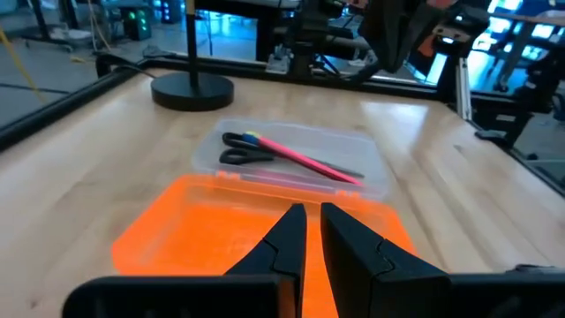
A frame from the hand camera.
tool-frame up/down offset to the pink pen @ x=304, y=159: 6.9 cm down.
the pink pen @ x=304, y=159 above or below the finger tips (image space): Above.
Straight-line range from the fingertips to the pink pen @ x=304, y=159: 26.6 cm.
